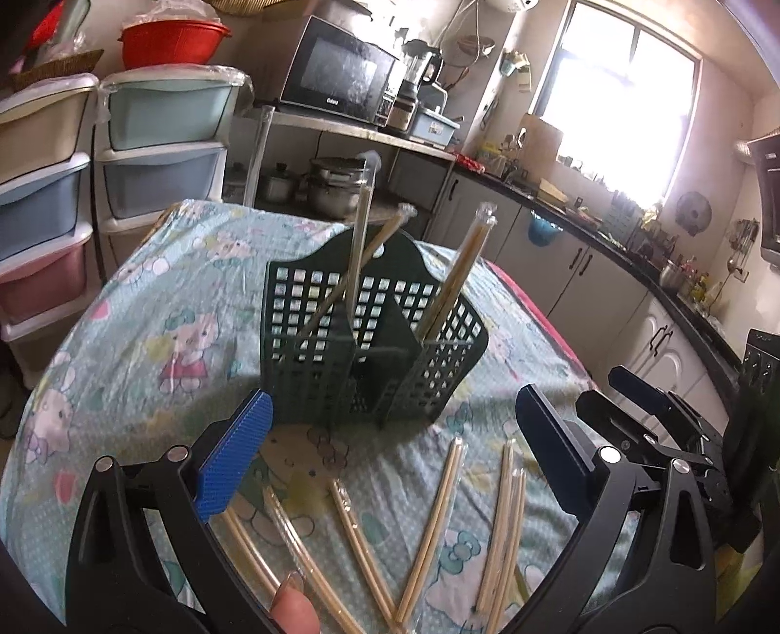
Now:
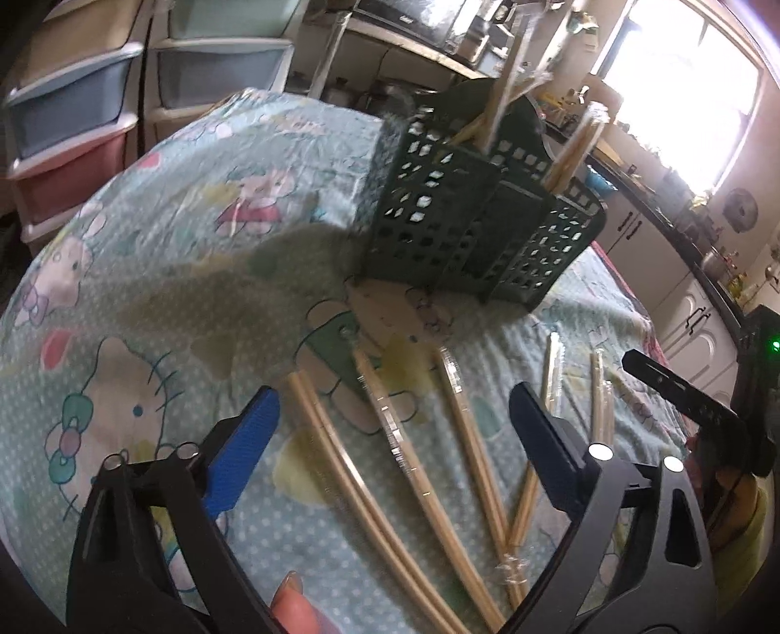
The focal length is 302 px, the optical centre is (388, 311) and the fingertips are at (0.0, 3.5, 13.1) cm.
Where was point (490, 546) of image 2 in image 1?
[381, 620]
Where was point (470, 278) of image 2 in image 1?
[361, 413]
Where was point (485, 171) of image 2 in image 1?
[339, 347]
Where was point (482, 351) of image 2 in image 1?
[374, 474]
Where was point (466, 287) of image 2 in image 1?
[361, 419]
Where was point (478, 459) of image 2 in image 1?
[364, 561]
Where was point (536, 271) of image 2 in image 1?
[424, 395]
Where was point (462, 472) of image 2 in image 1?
[352, 570]
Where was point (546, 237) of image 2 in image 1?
[426, 371]
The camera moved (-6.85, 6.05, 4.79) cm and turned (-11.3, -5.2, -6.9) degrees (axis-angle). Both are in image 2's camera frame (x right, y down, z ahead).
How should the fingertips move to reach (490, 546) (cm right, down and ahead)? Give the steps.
Same point in image 1: (381, 620)
Lens distortion: too large to triangulate
Depth by eye ≈ 11.1 cm
Right of the camera ≈ 5.1 cm
Down from the camera ≈ 11.9 cm
Offset = (right, down, depth) − fingertips = (5.1, 11.9, 11.1) − (0.0, 3.5, 13.1) = (5.1, 8.4, -2.0) cm
Between the fingers? no
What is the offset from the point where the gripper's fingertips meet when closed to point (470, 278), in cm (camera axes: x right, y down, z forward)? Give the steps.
Same point in image 1: (361, 413)
Lens distortion: small
With the camera's turn undone = (361, 413) rotated by (11.3, 5.2, 6.9) degrees = (381, 348)
Disparity in x = 381 − 470 = -89 px
Pixels from centre = 381 − 388 = -7 px
Depth = (focal length × move right − pixels from centre × move ahead) ÷ disparity = (302 × (-6.85) − (-7) × 4.79) ÷ (-89) = (-2068.7 − (-33.53)) ÷ (-89) = -2035.17 ÷ (-89) = 22.9 cm
Right of the camera ≈ 6.4 cm
Down from the camera ≈ -2.5 cm
Offset = (right, down, depth) − fingertips = (6.4, -2.5, 22.9) − (0.0, 3.5, 13.1) = (6.4, -6.0, 9.8) cm
Between the fingers? no
